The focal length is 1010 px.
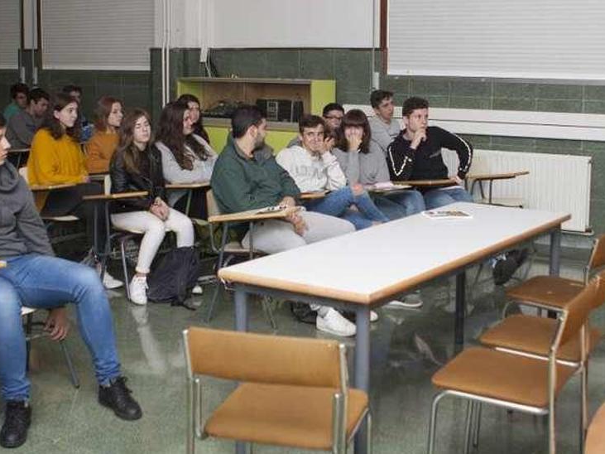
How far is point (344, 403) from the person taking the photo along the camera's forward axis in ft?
8.62

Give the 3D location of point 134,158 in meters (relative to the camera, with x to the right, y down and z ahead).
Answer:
(-1.05, -0.43, 6.34)

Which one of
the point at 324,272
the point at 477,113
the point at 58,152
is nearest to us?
the point at 324,272

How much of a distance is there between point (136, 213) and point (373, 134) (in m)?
2.08

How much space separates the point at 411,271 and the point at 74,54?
317 inches

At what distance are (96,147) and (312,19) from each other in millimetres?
2606

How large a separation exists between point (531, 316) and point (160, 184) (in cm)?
307

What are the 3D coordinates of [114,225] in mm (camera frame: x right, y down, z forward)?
(-1172, -8, 6358)

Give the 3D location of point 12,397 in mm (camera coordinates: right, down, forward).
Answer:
(-1125, 661, 3968)

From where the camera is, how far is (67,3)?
10.8m

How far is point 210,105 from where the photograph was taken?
9849 mm

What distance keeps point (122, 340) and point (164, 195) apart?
143cm

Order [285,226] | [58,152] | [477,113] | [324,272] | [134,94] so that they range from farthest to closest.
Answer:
[134,94] → [477,113] → [58,152] → [285,226] → [324,272]

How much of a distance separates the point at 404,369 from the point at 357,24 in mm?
4755

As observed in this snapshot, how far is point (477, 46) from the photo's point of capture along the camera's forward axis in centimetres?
826

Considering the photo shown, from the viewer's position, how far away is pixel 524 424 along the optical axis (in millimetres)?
4018

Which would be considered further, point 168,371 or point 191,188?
point 191,188

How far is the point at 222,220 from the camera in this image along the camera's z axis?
529 centimetres

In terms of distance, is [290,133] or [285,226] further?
[290,133]

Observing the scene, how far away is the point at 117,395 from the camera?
4.15m

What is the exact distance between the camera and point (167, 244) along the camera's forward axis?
23.3 feet

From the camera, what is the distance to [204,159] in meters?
6.90

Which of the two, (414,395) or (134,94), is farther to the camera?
(134,94)
